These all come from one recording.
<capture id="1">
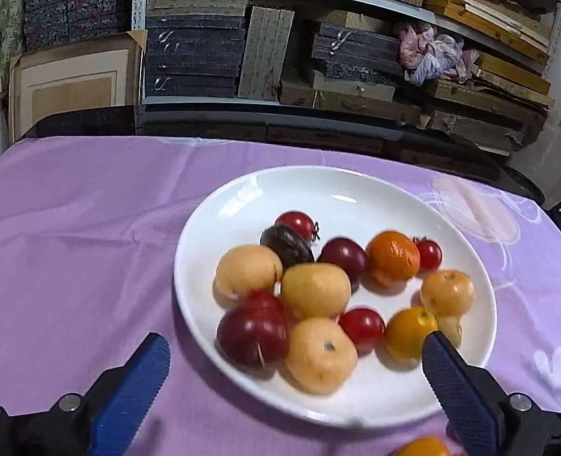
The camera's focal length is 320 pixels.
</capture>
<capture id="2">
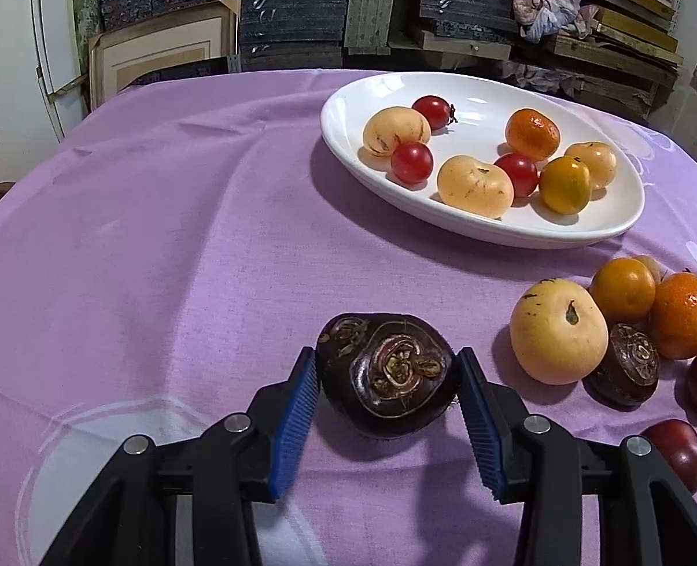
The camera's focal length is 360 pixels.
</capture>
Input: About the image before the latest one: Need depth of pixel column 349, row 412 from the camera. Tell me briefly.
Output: Pixel column 349, row 412 sits about 16.1 centimeters away.
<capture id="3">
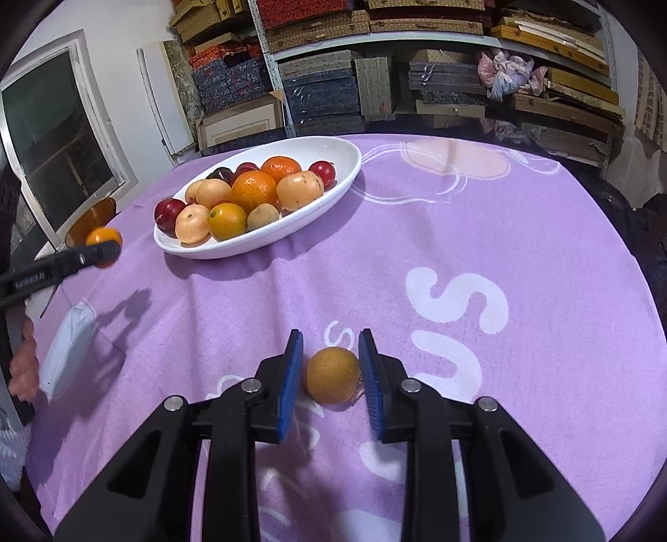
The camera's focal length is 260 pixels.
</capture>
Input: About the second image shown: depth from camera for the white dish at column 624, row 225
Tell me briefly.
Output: 15.8 centimeters from the camera.
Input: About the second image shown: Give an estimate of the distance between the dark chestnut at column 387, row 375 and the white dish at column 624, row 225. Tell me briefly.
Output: Close to 16.8 centimeters.
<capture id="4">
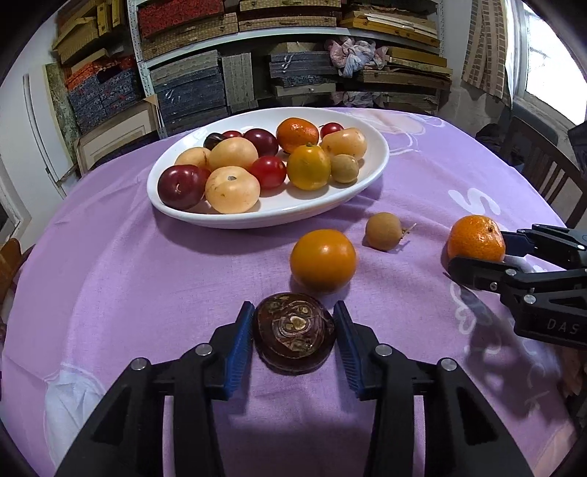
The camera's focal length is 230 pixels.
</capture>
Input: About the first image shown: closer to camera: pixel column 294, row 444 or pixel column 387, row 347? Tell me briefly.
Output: Pixel column 294, row 444 is closer to the camera.
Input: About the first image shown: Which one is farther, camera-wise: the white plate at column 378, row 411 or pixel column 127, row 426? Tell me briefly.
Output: The white plate at column 378, row 411 is further away.
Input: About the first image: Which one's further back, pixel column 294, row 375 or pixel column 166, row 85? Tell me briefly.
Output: I think pixel column 166, row 85.
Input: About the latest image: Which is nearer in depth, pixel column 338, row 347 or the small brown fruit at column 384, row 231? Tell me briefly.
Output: Going with pixel column 338, row 347.
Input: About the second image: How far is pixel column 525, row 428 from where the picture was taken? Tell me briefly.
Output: Somewhere near 7.0 centimeters.
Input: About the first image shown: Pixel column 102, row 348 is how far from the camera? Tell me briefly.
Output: I'd say 18.3 centimeters.
